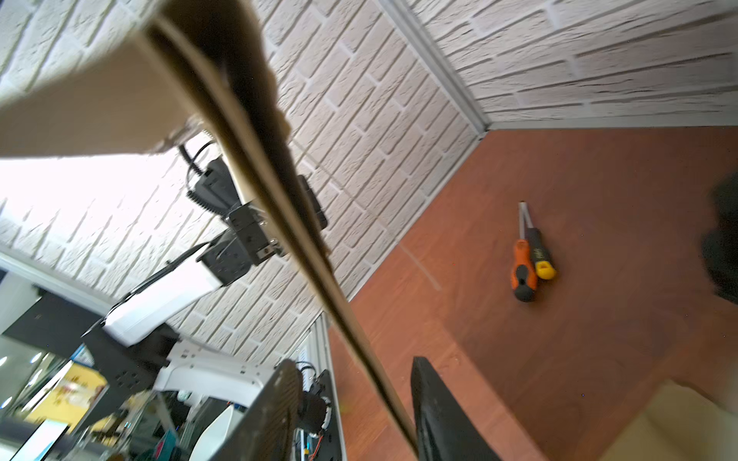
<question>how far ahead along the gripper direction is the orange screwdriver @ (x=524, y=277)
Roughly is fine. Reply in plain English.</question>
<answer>The orange screwdriver @ (x=524, y=277): 0.24 metres.</answer>
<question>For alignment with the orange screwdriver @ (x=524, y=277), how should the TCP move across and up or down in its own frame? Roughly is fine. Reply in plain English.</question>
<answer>Move 0.24 metres right and 0.14 metres down.</answer>
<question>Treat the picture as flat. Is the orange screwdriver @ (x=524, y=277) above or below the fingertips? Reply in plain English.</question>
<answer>The orange screwdriver @ (x=524, y=277) appears above the fingertips in the picture.</answer>
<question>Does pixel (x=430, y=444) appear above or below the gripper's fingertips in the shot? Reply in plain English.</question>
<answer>Pixel (x=430, y=444) appears below the gripper's fingertips in the shot.</answer>
